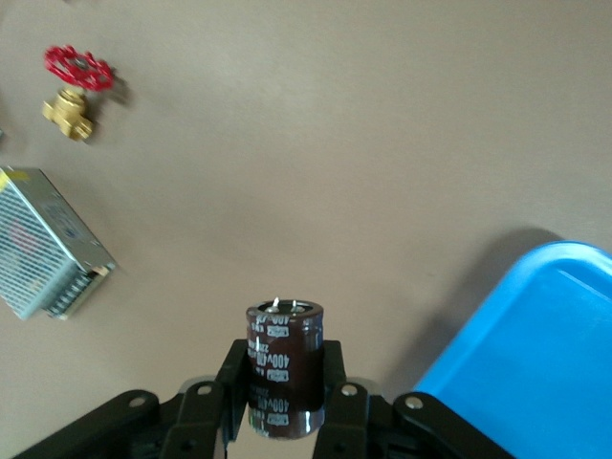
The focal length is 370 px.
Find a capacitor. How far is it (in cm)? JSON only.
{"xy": [285, 327], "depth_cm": 12.9}
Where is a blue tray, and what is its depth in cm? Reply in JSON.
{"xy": [526, 370], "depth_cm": 28.9}
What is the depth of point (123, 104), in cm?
34.3
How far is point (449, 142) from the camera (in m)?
0.281
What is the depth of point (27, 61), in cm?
36.2
